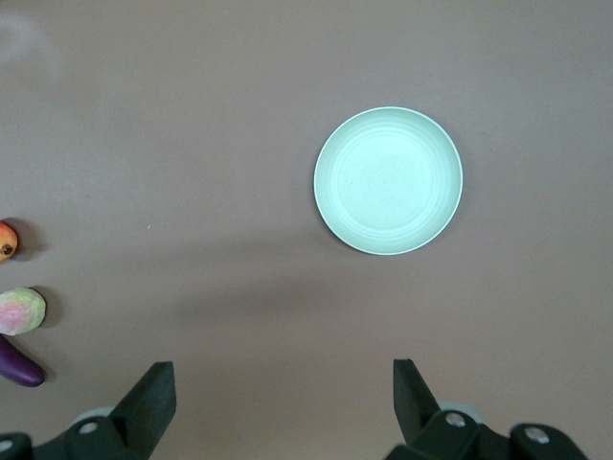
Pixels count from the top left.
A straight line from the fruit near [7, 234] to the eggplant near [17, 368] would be 23.7 centimeters long.
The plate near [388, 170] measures 22.6 centimeters across.
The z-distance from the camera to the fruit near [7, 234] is 61.4 centimeters.
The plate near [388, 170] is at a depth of 58.2 centimeters.
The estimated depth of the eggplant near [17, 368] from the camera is 64.4 centimeters.
